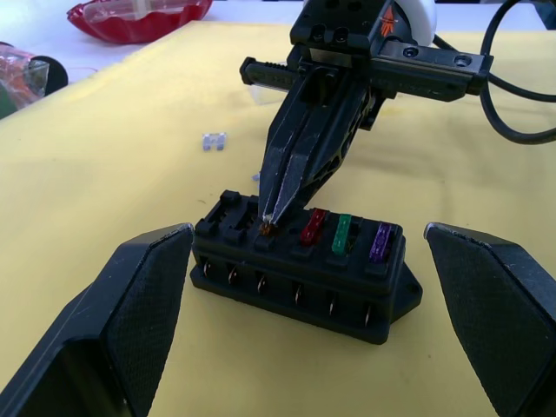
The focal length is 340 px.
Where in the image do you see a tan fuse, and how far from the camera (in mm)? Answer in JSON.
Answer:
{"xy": [267, 229], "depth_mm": 143}

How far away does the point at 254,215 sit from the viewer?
156 mm

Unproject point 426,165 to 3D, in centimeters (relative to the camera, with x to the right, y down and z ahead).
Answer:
(9.5, -2.9, 22.6)

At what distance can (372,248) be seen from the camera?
13.4 cm

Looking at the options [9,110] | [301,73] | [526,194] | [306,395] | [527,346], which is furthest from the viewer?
[9,110]

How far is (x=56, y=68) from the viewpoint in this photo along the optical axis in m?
0.382

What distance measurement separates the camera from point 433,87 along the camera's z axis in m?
0.144

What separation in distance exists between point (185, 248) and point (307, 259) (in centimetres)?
5.2

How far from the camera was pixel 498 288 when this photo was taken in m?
0.070

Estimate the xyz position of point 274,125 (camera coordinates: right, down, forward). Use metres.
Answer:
(-0.003, -0.037, 0.152)

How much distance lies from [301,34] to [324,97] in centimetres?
2.9

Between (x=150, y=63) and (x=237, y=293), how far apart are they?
36.3 centimetres

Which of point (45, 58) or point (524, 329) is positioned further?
point (45, 58)

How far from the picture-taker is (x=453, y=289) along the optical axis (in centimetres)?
8.8

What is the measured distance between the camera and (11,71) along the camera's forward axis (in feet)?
1.194

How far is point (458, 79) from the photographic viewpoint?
0.449ft

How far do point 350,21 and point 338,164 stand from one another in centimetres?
5.9

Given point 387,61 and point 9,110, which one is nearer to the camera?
point 387,61
